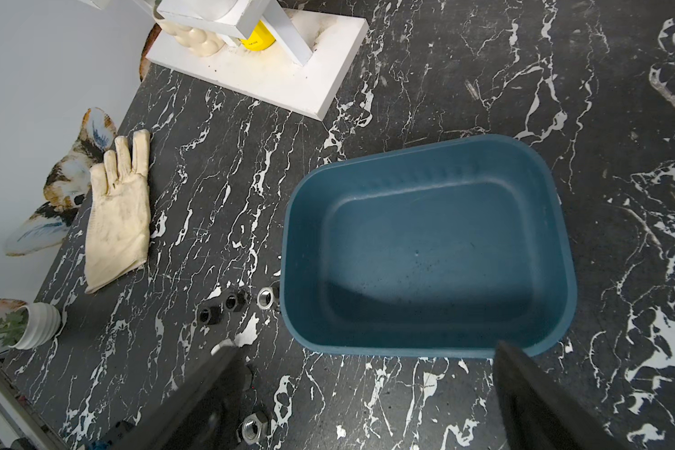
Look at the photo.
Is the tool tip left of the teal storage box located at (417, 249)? Yes.
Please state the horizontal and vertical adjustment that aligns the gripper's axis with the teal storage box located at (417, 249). In the gripper frame, pointing the fingers straight at the teal storage box located at (417, 249) calls for a shift of 4.8 centimetres to the right and 10.9 centimetres down.
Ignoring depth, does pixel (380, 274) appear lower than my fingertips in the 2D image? No.
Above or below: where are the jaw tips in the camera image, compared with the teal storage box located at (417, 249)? In the camera image, the jaw tips are below the teal storage box located at (417, 249).
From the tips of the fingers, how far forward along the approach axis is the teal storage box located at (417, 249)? The gripper's remaining advance to be level with the teal storage box located at (417, 249) is 19.5 centimetres.
